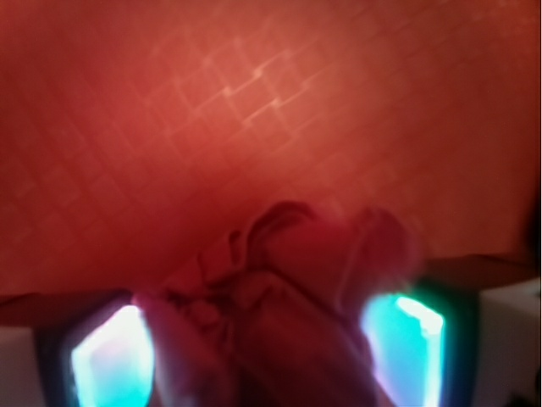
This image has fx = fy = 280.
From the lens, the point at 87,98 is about 67 millimetres away.
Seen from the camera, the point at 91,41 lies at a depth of 65 millimetres.
